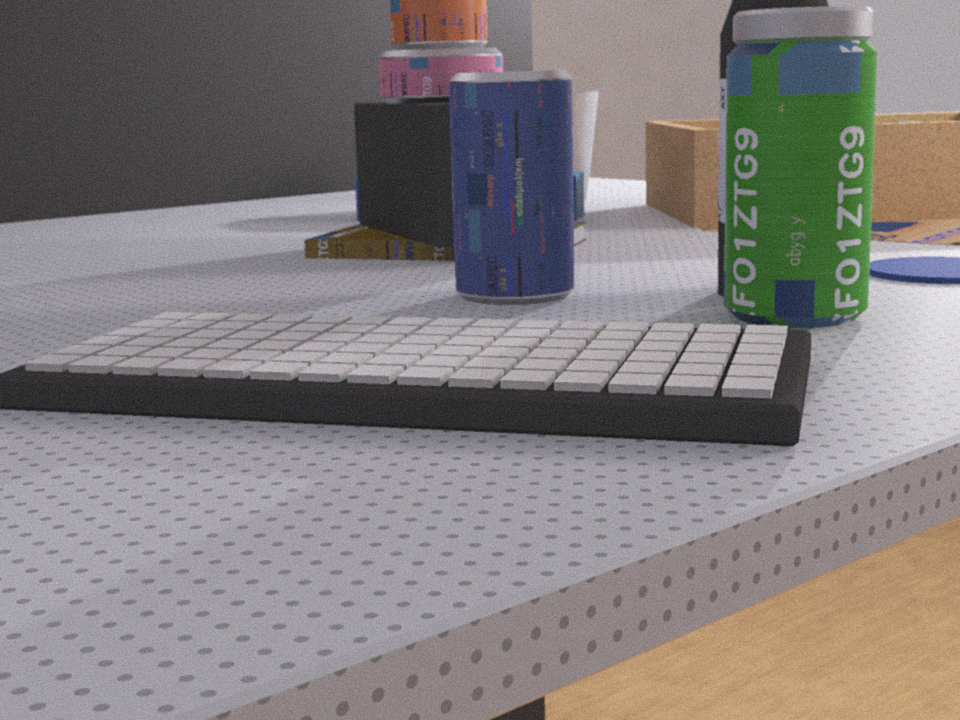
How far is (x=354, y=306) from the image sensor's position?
0.708m

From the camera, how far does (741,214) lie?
615 millimetres

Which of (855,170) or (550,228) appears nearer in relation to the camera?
(855,170)

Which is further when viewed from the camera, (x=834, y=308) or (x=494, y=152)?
(x=494, y=152)

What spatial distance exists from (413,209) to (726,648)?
1530 mm

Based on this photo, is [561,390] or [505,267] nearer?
[561,390]

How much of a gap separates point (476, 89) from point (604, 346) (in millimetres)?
224

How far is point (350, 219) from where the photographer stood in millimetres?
1150

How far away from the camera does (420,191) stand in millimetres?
857

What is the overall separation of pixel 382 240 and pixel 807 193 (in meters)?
0.362

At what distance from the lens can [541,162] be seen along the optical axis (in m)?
0.681

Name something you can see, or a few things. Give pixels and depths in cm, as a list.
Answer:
- can (430, 72): 86.2 cm

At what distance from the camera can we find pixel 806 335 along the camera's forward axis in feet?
1.736

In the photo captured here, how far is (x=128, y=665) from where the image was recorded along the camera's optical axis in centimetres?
27.8

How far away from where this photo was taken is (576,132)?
122.4 cm

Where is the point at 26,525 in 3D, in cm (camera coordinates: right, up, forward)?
(-12.8, -4.7, 36.8)

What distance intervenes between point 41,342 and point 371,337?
19.6 cm

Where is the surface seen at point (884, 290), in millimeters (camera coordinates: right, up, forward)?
(220, 38, 710)
